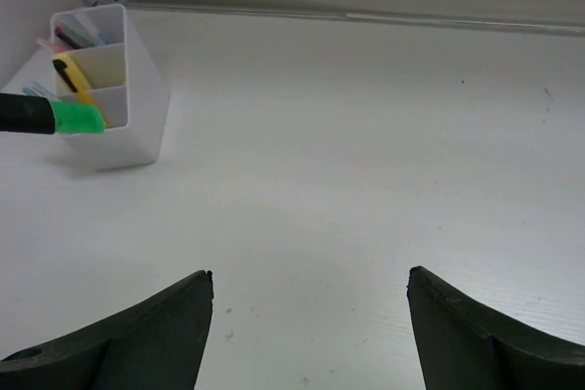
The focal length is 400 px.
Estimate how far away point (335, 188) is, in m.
0.474
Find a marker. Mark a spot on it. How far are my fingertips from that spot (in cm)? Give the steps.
Where the fingertips would meet: pixel (310, 277), depth ≈ 14.9 cm
Marker: pixel (25, 114), depth ≈ 25.4 cm
Forward = object depth − fingertip depth = 25.4 − 14.9 = 10.5 cm
Right of the fingertips ≈ -18.8 cm
Down from the fingertips ≈ -9.1 cm
Straight-line distance = √(forward² + right² + down²) = √(10.5² + (-18.8)² + (-9.1)²) = 23.4 cm
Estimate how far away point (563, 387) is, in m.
0.053
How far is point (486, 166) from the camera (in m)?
0.465
